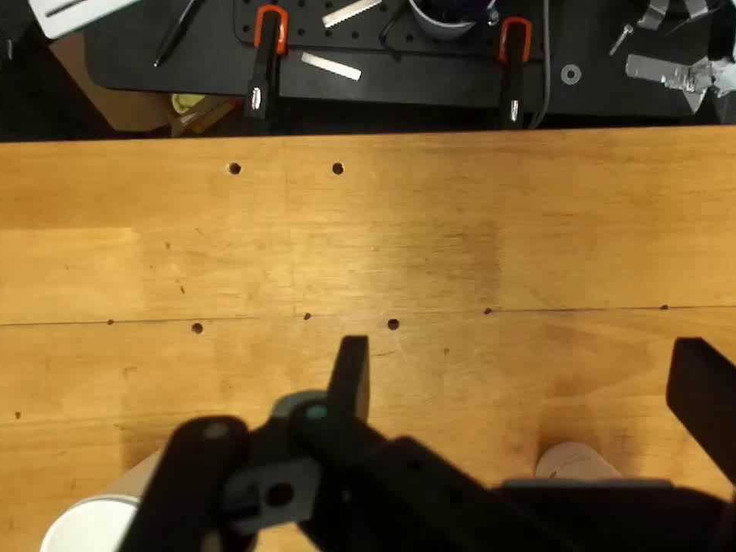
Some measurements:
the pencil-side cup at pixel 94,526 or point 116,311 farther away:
Point 116,311
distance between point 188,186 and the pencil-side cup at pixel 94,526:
25cm
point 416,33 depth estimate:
53cm
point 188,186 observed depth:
45cm
